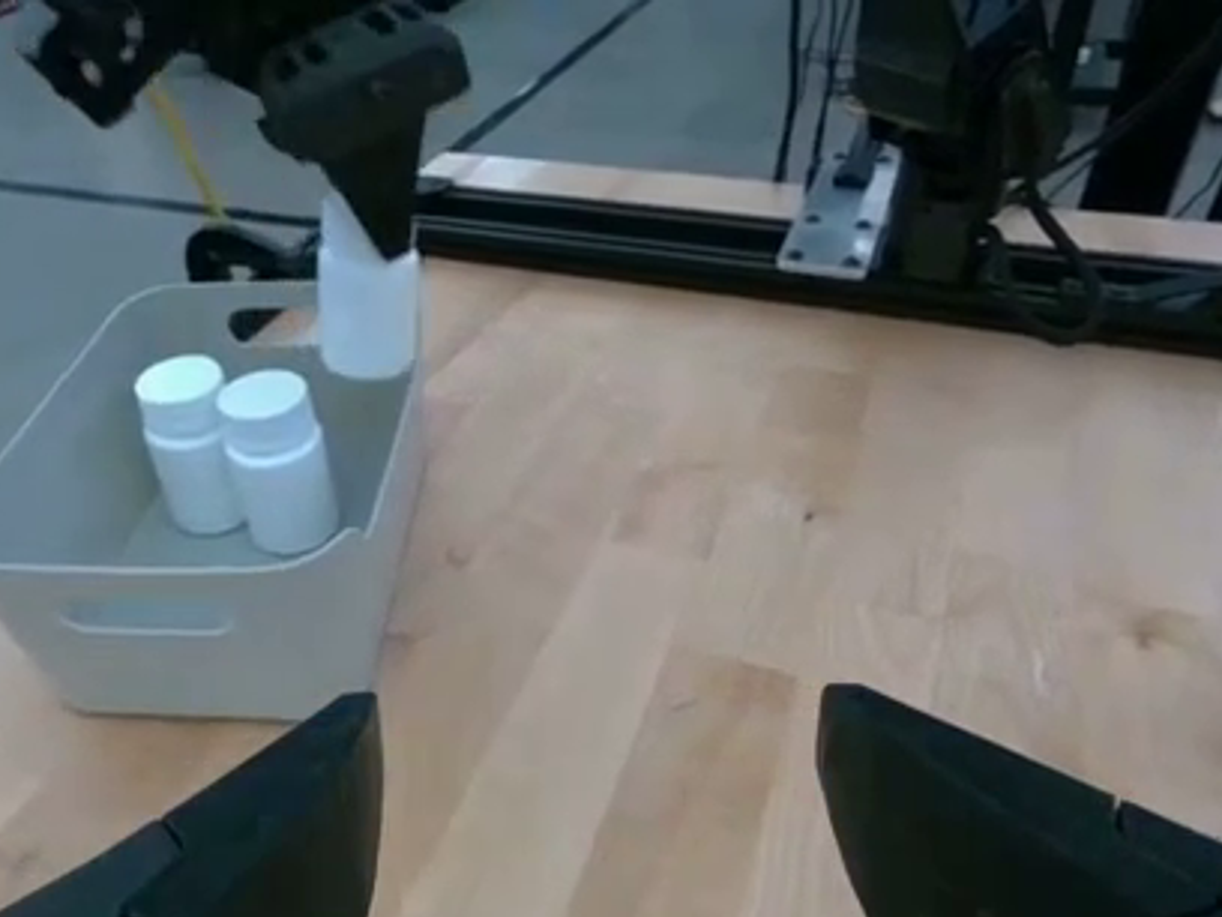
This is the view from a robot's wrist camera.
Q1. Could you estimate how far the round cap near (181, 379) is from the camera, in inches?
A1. Approx. 15.3 inches

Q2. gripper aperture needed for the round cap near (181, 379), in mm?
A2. Approx. 31 millimetres

